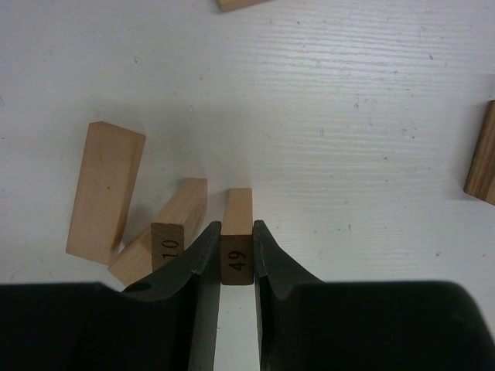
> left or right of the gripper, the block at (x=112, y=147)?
left
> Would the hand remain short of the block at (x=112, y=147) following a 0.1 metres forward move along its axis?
no
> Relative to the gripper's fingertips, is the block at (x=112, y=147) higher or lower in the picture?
higher
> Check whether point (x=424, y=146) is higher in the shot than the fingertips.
yes
